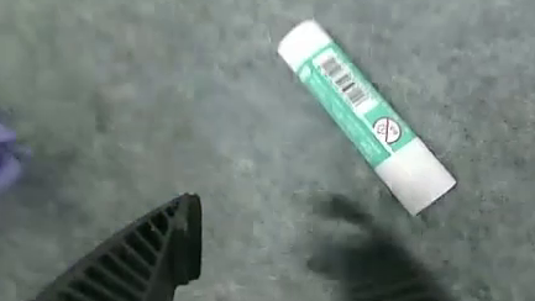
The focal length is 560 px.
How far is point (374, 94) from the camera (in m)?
0.210
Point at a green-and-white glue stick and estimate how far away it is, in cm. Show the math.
Location: (366, 117)
Edges: (291, 31), (435, 200)
Span in the image = sqrt((435 - 291)^2 + (200 - 31)^2) = 222 px
Real span: about 8.4 cm
Distance = focal length * real span / span in the image = 560 * 8.4 / 222 = 21.2 cm
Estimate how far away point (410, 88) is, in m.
0.226
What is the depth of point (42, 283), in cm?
19.4
